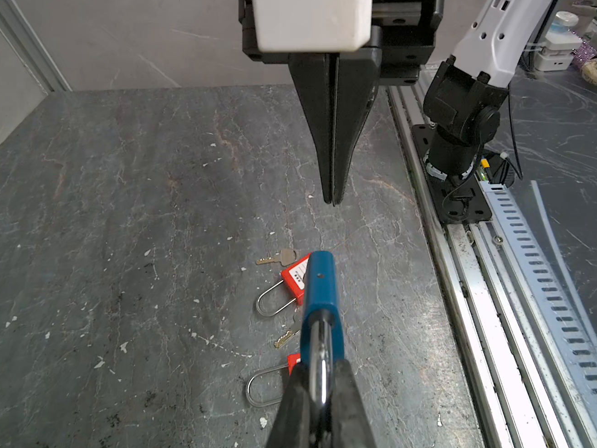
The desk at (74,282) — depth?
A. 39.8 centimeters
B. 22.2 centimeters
A
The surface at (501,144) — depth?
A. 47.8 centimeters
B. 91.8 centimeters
A
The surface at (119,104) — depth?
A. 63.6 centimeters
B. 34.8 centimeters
A
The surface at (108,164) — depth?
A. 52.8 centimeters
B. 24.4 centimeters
A
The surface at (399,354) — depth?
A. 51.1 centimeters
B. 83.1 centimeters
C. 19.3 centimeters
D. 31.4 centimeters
D
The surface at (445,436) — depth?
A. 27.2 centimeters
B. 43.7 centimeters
A
